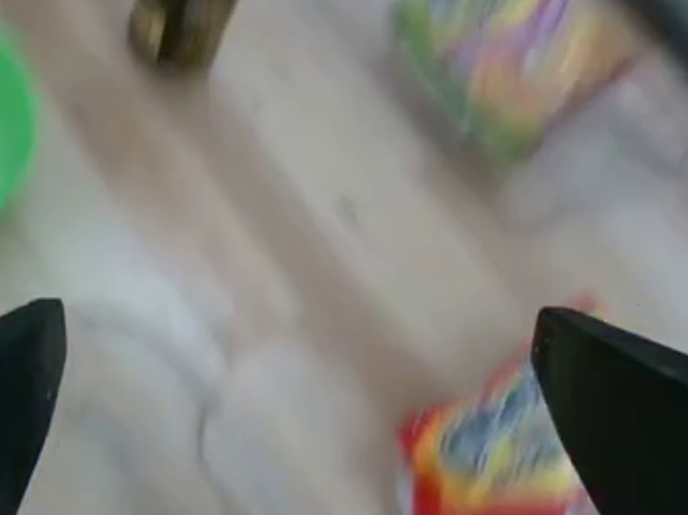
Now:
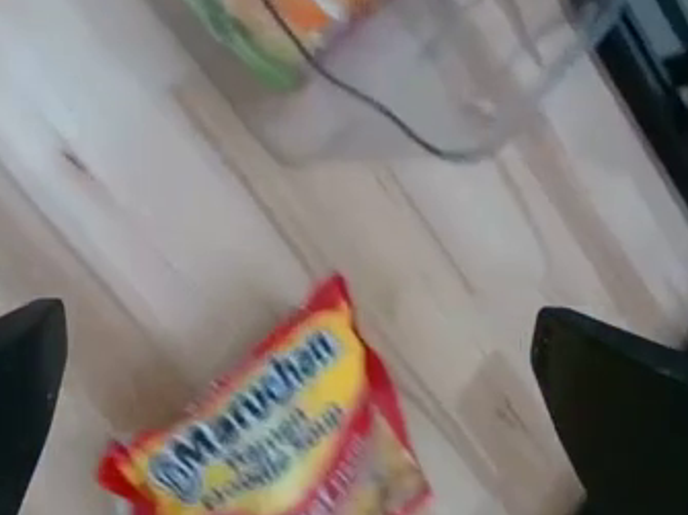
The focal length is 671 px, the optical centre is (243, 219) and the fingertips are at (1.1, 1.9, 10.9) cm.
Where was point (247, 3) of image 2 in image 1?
[484, 95]
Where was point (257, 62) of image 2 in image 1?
[491, 142]
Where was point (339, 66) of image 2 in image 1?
[550, 154]
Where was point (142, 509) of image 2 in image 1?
[427, 489]
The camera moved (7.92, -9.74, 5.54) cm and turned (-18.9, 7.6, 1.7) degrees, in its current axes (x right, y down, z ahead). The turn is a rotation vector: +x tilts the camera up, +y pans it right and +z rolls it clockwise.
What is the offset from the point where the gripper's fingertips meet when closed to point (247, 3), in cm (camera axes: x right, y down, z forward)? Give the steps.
Match in image 1: (484, 95)
Lens distortion: small
With the camera's turn undone = (484, 95) rotated by (18.9, -7.6, -1.7) degrees = (403, -155)
Parallax in y = -155 - 3 = -158 px
Pixels from centre = -155 - 219 = -374 px
Depth = (focal length · move down - pixels from centre · move ahead) / parallax = (671 · (-9.74) - (-374) · 5.54) / (-158) = (-6535.54 - (-2071.96)) / (-158) = -4463.58 / (-158) = 28.3 cm
Right of the camera = (x - centre x) · depth / focal length = (247 - 243) · 28.3 / 671 = 0.2 cm
Down from the camera = (y - centre y) · depth / focal length = (3 - 219) · 28.3 / 671 = -9.1 cm
Offset = (right, down, depth) - fingertips = (0.2, -9.1, 28.3) - (1.1, 1.9, 10.9) = (-0.9, -11.0, 17.4) cm
Is that point where the fingertips would close? no
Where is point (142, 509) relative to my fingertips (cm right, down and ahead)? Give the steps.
Match in image 1: (427, 489)
Lens distortion: small
With the camera's turn undone = (427, 489) rotated by (18.9, -7.6, -1.7) degrees = (328, 247)
Parallax in y = 247 - 509 = -262 px
Pixels from centre = 247 - 219 = 28 px
Depth = (focal length · move down - pixels from centre · move ahead) / parallax = (671 · (-9.74) - 28 · 5.54) / (-262) = (-6535.54 - 155.12) / (-262) = -6690.66 / (-262) = 25.5 cm
Right of the camera = (x - centre x) · depth / focal length = (142 - 243) · 25.5 / 671 = -3.8 cm
Down from the camera = (y - centre y) · depth / focal length = (509 - 219) · 25.5 / 671 = 11.0 cm
Offset = (right, down, depth) - fingertips = (-3.8, 11.0, 25.5) - (1.1, 1.9, 10.9) = (-4.9, 9.1, 14.6) cm
Is that point where the fingertips would close? no
